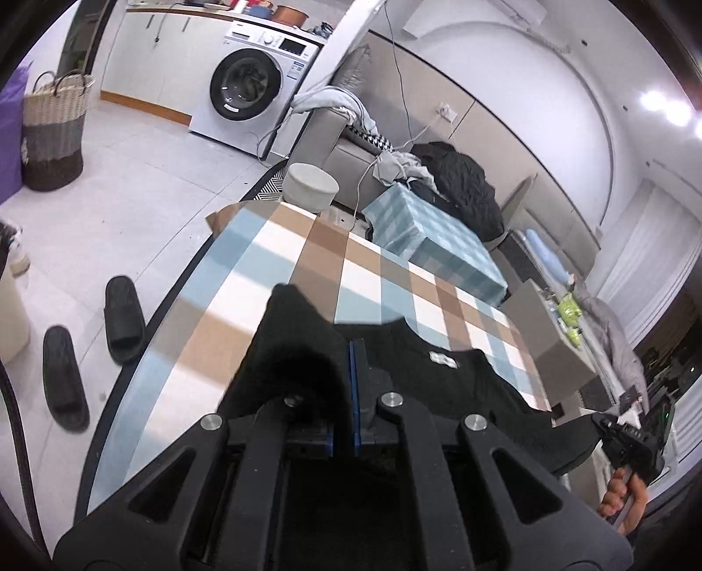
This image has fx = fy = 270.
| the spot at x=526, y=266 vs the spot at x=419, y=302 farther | the spot at x=526, y=266 |
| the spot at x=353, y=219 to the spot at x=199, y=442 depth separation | 1.6 m |
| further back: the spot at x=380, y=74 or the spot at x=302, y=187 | the spot at x=380, y=74 |
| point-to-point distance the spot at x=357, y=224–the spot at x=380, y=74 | 1.5 m |
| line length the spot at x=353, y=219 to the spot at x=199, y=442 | 1.7 m |
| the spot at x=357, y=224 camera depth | 1.7 m |
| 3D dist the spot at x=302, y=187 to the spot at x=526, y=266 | 2.2 m |
